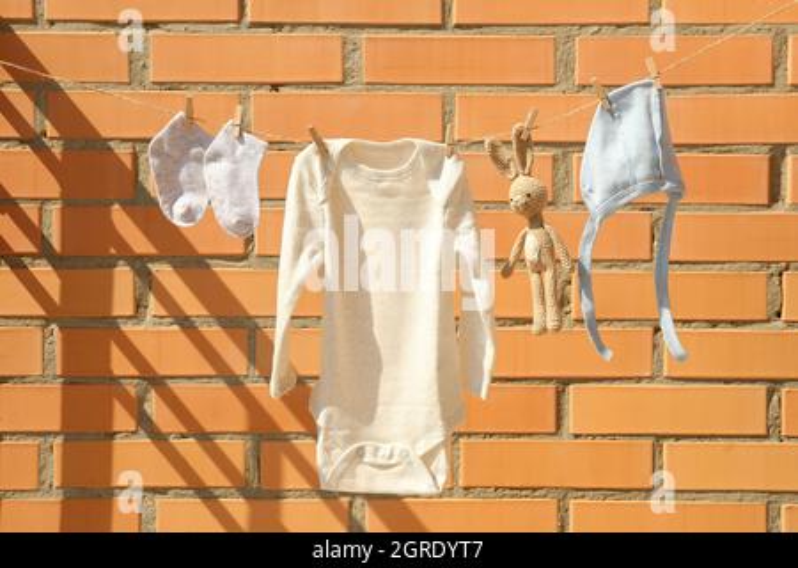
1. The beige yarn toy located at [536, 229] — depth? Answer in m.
1.686 meters
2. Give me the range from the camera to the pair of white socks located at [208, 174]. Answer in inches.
67.0 inches
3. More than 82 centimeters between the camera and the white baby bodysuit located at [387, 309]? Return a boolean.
true
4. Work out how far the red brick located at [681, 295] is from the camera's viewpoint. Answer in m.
1.943 meters
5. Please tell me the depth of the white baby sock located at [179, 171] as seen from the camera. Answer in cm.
171.7 centimeters
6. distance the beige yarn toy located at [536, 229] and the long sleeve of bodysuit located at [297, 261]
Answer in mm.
281 millimeters
